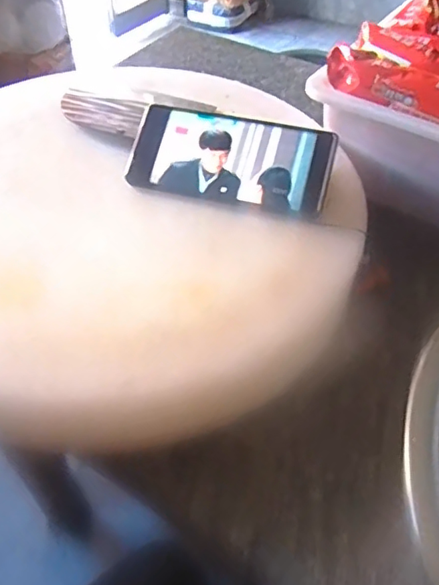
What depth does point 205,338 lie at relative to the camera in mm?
342

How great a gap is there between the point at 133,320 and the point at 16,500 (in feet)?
2.777

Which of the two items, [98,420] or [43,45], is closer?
[98,420]

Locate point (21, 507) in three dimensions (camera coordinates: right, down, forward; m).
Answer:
(-0.385, 0.419, 1.013)

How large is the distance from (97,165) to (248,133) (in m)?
0.132

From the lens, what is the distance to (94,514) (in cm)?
99.4

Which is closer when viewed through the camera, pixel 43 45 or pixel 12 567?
pixel 12 567

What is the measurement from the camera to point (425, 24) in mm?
482

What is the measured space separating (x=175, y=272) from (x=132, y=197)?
9.2 centimetres

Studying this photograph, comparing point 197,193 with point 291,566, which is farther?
point 197,193

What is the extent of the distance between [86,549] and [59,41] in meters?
1.317

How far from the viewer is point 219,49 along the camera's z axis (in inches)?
29.67

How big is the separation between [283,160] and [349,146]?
0.104 meters

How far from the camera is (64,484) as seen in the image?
1020mm

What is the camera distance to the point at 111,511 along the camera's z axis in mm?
994

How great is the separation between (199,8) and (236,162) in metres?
2.405

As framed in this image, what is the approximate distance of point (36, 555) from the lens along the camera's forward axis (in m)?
0.974

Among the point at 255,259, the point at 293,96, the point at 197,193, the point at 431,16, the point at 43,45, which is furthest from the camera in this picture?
the point at 43,45

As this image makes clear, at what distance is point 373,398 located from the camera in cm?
36.7

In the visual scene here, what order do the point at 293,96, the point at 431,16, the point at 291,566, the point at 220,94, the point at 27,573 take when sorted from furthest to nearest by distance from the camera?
the point at 27,573
the point at 293,96
the point at 220,94
the point at 431,16
the point at 291,566

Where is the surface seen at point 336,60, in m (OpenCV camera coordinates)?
(0.102, -0.202, 0.465)

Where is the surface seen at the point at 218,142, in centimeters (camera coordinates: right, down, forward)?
(-0.1, -12.2, 43.3)

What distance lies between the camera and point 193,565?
0.550 m
